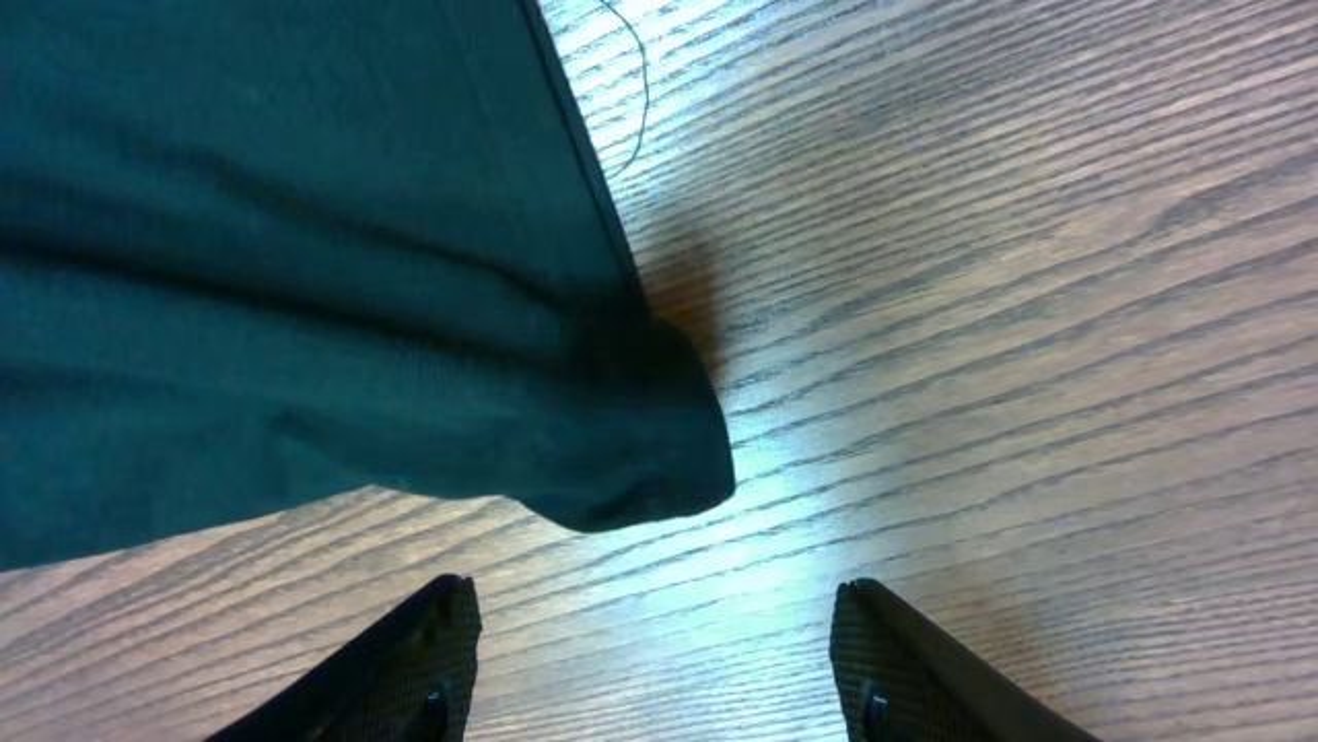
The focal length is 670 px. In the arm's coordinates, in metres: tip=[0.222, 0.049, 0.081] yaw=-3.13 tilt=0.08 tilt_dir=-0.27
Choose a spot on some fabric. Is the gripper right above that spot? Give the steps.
Fabric: at (326, 312)
Where the gripper would land: (681, 373)
Offset right in the picture ≈ -0.093 m
Offset up in the picture ≈ 0.014 m
Picture right, in the arm's axes = (cos(yaw), sin(yaw)) = (cos(-3.13), sin(-3.13)) = (-1.000, -0.012)
Picture up, in the arm's axes = (-sin(yaw), cos(yaw)) = (0.012, -1.000)
Move = offset right · picture right + offset up · picture up = -0.093 · (-1.000, -0.012) + 0.014 · (0.012, -1.000) = (0.093, -0.013) m
Target = tip + move = (0.222, 0.049) + (0.093, -0.013) = (0.315, 0.036) m
Length of the move = √(0.093² + (-0.013)²) = 0.094 m
Lined up (within 0.02 m)? 0.094 ≥ 0.02, so no
